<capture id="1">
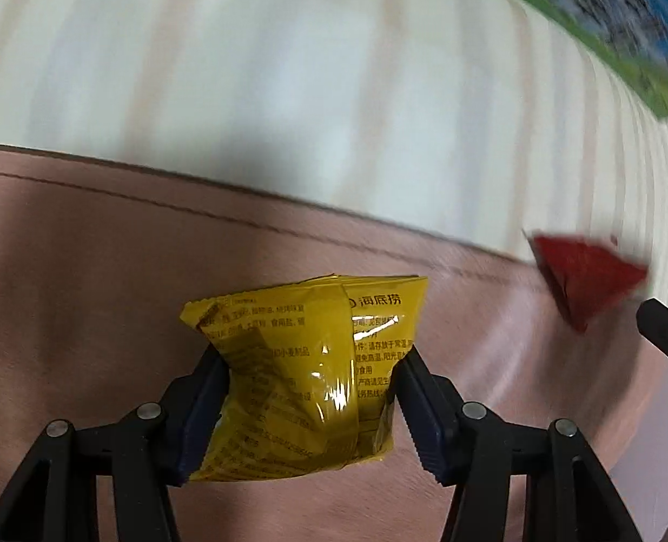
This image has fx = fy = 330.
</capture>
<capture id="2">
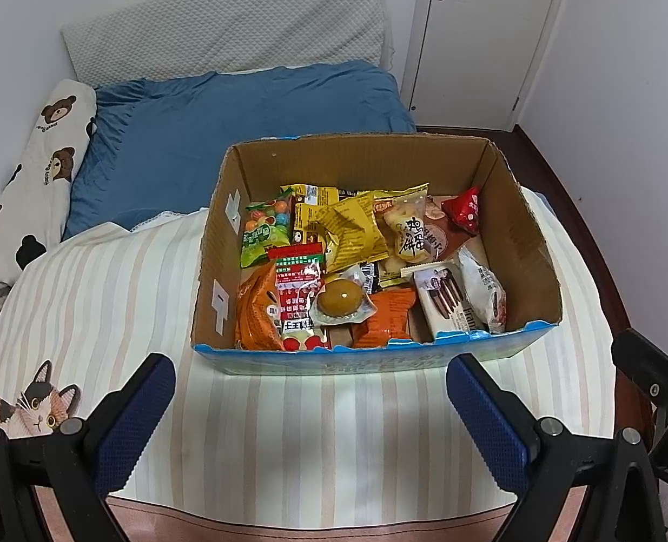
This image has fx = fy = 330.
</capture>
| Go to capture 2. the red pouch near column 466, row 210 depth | 388 millimeters. |
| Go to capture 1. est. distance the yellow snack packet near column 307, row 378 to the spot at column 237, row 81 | 98 millimeters. |
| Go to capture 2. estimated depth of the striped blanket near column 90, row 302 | 337 millimeters. |
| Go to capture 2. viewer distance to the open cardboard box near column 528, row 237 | 315 millimeters. |
